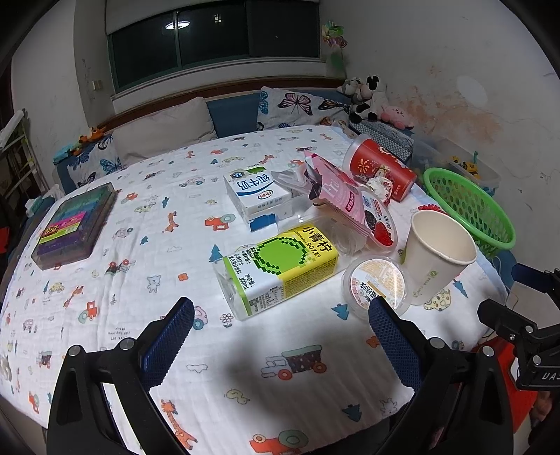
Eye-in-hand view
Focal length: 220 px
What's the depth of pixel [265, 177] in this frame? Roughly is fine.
304 mm.
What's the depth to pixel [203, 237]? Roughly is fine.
283 mm.
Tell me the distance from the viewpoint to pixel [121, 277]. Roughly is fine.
237 mm.
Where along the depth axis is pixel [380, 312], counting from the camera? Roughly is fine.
94 mm.
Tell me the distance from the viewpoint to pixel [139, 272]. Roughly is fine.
244 mm.
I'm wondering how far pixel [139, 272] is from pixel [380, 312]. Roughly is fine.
282 mm.
